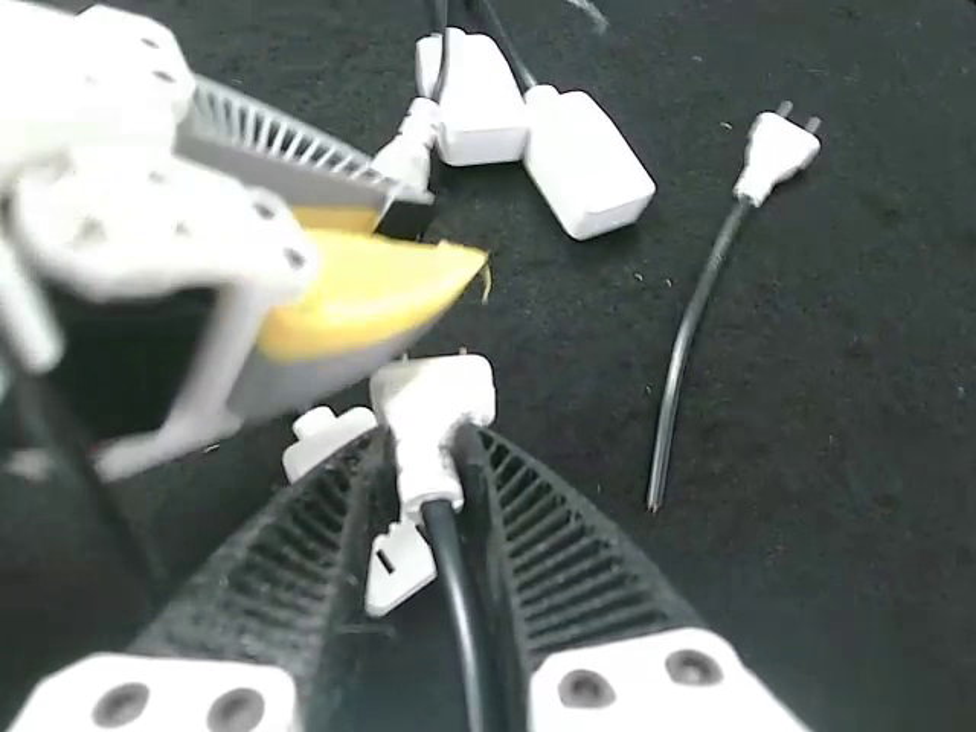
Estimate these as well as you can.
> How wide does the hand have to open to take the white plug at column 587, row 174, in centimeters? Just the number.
3
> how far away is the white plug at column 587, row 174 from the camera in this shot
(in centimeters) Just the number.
23
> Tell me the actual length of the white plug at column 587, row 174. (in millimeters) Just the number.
60
